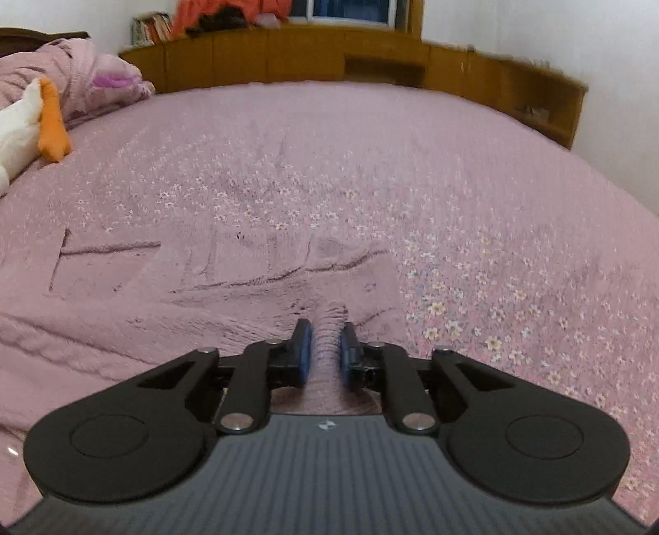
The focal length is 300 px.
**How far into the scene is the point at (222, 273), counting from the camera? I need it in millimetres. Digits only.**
196

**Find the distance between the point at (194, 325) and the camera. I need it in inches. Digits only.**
6.0

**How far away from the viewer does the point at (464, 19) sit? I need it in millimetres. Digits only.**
2054

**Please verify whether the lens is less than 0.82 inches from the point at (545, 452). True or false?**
false

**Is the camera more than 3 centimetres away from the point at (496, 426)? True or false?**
true

